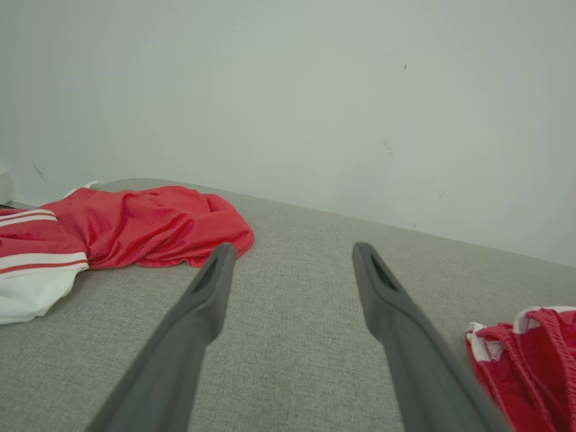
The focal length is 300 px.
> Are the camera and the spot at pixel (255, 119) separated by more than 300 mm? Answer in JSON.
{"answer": true}
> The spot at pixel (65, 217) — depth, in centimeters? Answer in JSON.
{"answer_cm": 27.4}
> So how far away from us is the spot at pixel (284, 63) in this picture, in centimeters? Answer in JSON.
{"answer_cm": 60.3}
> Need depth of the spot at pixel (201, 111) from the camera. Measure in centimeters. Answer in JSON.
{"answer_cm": 66.0}
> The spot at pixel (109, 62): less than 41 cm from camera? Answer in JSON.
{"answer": false}
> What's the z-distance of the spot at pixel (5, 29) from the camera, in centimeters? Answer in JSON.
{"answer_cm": 60.4}
